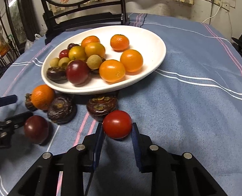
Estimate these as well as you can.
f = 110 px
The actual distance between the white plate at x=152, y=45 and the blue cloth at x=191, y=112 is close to 15.5 centimeters.
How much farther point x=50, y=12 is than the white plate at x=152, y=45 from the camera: 12.1 centimeters.
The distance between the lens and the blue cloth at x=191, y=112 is 13.8 centimeters.
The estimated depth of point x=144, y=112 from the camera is 14.6 centimeters.
